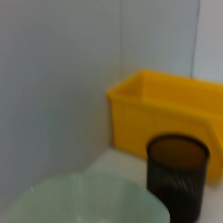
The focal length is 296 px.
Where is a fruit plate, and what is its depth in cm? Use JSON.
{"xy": [90, 205], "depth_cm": 43.0}
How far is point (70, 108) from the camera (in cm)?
45.9
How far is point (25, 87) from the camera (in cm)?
37.3
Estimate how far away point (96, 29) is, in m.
0.47
